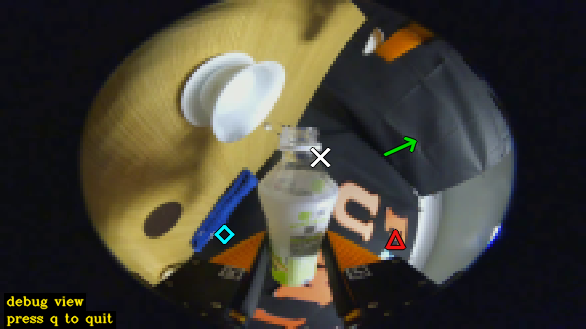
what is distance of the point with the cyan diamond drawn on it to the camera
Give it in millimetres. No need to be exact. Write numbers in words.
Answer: Four hundred seventy-five millimetres.
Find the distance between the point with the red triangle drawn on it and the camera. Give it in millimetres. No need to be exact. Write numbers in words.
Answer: Seven hundred twenty-nine millimetres.
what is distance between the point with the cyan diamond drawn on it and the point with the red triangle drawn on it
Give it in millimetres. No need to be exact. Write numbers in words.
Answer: One thousand thirty-nine millimetres.
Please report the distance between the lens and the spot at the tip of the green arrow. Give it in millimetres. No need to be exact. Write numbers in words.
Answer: Seven hundred forty-three millimetres.
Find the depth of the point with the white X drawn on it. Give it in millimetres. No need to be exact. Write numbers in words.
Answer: Seven hundred ninety millimetres.
